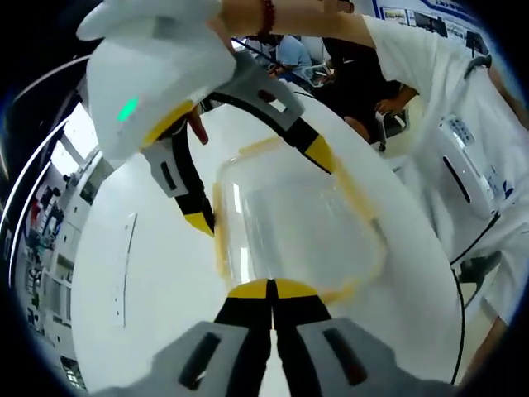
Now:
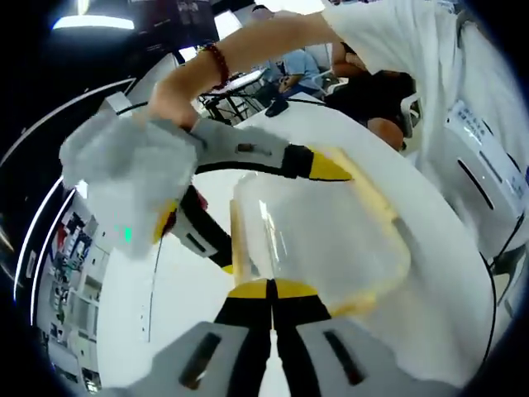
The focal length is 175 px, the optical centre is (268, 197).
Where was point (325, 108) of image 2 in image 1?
[313, 100]
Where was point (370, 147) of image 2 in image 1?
[350, 144]
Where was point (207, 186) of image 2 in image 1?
hidden
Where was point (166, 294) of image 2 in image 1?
[141, 274]
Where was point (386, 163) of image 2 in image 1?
[363, 160]
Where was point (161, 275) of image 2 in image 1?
[135, 255]
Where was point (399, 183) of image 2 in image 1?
[374, 180]
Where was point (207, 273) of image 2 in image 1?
[184, 252]
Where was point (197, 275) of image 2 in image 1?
[174, 254]
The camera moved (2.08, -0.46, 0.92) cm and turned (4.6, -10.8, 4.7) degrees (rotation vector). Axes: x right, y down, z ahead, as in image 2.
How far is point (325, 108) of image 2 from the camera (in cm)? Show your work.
Same point in image 1: (313, 100)
Lens distortion: too large to triangulate
Depth by eye ≈ 42.6 cm
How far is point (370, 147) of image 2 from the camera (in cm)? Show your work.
Same point in image 1: (350, 144)
Lens distortion: too large to triangulate
Depth by eye ≈ 26.4 cm
